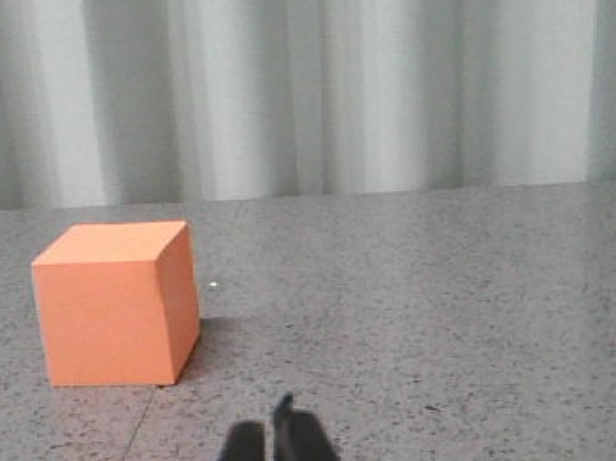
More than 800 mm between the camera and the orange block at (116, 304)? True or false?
False
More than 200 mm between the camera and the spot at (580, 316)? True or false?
True
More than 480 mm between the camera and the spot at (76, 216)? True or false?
True
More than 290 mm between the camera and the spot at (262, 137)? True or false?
True
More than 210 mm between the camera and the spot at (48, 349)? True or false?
True
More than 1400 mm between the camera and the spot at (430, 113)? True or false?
False
